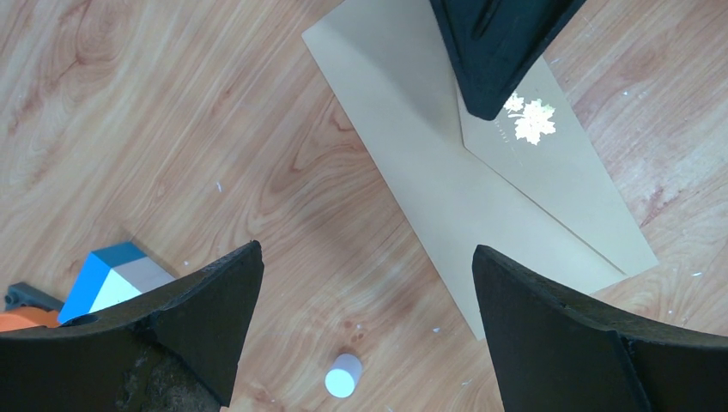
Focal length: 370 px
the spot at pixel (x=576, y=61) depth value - 20 centimetres.
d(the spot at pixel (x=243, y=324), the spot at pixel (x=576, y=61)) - 21 centimetres.
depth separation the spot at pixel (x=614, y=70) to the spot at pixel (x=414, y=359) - 5 centimetres.
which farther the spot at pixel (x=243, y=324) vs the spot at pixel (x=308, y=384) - The spot at pixel (x=308, y=384).
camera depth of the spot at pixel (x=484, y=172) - 22 centimetres.
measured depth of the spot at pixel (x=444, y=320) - 24 centimetres.
